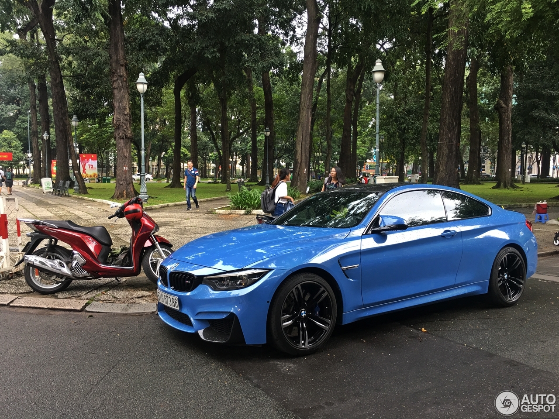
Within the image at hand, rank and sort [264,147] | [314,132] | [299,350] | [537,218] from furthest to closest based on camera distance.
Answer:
[314,132] > [264,147] > [537,218] > [299,350]

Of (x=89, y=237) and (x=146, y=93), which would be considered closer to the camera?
(x=89, y=237)

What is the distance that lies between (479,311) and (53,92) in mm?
27319

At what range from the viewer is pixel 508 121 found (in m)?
29.0

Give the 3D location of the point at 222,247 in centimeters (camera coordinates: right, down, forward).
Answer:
(-53, 35, 412)

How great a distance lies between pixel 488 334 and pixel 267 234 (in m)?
2.40

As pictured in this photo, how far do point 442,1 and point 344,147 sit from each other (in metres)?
18.6

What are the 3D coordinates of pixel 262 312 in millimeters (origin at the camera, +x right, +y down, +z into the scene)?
(-136, 838, 3613)

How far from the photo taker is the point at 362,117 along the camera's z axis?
48.1 metres

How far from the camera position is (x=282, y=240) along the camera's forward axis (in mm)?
4094

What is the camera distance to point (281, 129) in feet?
157

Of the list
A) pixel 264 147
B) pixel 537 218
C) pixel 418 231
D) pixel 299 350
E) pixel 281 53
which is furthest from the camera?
pixel 264 147

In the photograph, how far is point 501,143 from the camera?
29484mm

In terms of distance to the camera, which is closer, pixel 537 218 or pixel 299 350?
pixel 299 350

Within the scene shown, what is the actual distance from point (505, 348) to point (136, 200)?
4586 millimetres

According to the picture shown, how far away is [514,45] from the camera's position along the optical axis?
1650 centimetres

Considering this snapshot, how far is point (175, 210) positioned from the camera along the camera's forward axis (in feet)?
55.1

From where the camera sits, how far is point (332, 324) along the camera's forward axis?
395 centimetres

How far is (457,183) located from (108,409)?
53.8ft

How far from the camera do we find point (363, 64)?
27812 millimetres

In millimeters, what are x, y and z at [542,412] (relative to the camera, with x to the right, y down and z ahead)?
(1750, 1352, 2963)

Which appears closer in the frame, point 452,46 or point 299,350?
point 299,350

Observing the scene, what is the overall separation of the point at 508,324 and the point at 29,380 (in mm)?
4554
